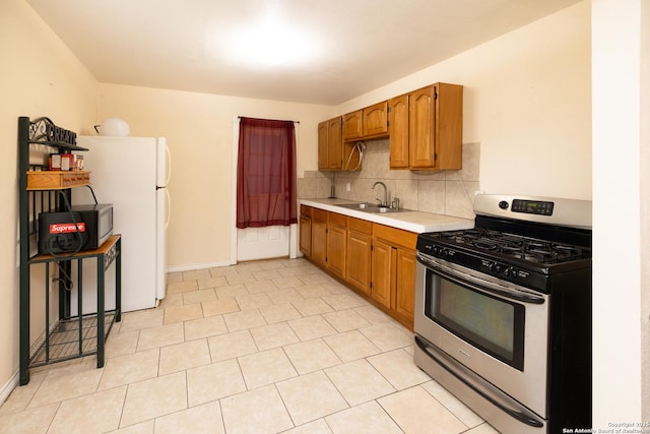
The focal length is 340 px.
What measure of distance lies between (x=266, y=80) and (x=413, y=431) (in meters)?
3.54

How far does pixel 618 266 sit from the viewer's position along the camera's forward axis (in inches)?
48.1

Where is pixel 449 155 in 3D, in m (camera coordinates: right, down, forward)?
(1.07, -0.53, 2.89)

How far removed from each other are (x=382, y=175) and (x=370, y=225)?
1.09m

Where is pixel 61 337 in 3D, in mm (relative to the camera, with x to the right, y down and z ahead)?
(-2009, 921, 2574)

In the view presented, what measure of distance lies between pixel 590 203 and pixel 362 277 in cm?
198

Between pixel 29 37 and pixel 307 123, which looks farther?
pixel 307 123

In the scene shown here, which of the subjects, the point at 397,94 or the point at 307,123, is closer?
the point at 397,94

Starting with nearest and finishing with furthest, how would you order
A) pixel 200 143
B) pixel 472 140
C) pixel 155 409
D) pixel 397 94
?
pixel 155 409 → pixel 472 140 → pixel 397 94 → pixel 200 143

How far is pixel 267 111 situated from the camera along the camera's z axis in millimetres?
4770

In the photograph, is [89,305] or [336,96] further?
[336,96]

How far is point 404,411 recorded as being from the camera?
1.85 metres

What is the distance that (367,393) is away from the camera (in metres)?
1.99

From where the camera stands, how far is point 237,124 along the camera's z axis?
15.0ft

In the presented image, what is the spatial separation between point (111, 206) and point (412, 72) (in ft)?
10.1

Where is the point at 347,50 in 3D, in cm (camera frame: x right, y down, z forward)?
(20, -143, 289)

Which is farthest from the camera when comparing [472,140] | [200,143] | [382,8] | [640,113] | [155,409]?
[200,143]

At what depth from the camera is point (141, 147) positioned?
302 cm

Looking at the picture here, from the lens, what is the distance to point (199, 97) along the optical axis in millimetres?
4363

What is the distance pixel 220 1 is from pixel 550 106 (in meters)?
2.27

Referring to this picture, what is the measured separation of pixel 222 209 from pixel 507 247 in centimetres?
366

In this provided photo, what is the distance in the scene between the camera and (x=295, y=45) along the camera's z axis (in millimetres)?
2801

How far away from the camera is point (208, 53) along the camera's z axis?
300 centimetres
